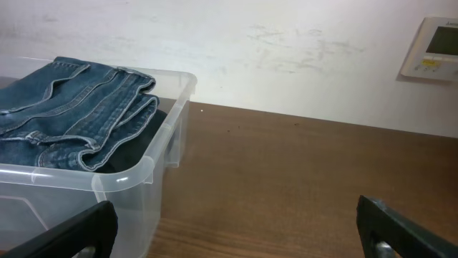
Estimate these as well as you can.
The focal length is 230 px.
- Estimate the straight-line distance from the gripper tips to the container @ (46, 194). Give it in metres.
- 0.169 metres
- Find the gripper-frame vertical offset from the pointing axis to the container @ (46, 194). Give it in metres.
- 0.053 metres down
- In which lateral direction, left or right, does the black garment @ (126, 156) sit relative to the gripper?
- Left
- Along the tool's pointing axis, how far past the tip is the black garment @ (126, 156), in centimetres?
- 14.6 centimetres
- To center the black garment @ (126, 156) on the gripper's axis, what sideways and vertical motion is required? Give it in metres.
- 0.111 metres left, 0.063 metres down
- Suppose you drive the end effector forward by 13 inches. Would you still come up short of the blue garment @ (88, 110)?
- No
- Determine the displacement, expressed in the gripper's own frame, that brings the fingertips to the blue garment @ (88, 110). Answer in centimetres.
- 16.5 centimetres left, 2.4 centimetres down, 18.4 centimetres forward
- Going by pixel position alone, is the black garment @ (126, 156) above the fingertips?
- Yes
